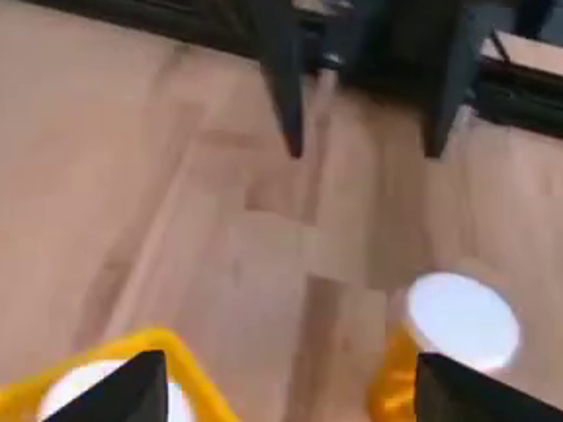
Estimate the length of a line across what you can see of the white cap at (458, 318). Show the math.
Physical size ≈ 4.5 cm
Opposite edges: (407, 299), (519, 341)
Apparent size = √((519 - 407)² + (341 - 299)²) = 120 px
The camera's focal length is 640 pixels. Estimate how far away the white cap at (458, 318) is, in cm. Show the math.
Distance from the camera = focal length × physical size / apparent size = 640 × 4.5 / 120 = 24.0 cm
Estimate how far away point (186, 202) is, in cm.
36.6
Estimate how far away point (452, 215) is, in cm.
40.1
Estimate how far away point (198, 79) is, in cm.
46.6
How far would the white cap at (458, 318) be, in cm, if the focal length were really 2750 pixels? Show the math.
Distance from the camera = focal length × physical size / apparent size = 2750 × 4.5 / 120 = 103.1 cm
